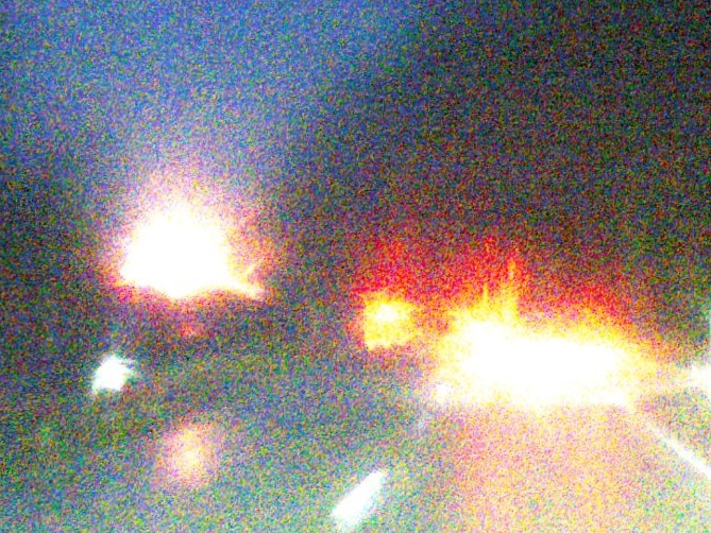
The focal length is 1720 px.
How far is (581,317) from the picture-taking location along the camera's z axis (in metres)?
26.4

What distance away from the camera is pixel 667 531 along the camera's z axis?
12.3 metres

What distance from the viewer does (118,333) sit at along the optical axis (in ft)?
86.6

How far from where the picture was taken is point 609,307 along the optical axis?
26.4 metres

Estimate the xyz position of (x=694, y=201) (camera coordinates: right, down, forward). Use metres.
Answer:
(10.68, -1.98, 53.55)

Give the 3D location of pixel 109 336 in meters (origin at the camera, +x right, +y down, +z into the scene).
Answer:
(-3.65, 1.01, 26.34)

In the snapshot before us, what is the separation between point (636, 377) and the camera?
26.3 metres

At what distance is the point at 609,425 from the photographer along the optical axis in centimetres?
2633

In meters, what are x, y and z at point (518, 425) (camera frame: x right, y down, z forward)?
(2.52, 2.36, 26.56)

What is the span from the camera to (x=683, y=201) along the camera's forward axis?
54034 millimetres

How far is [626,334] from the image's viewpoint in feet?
86.9

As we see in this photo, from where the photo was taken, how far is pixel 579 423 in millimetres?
26360
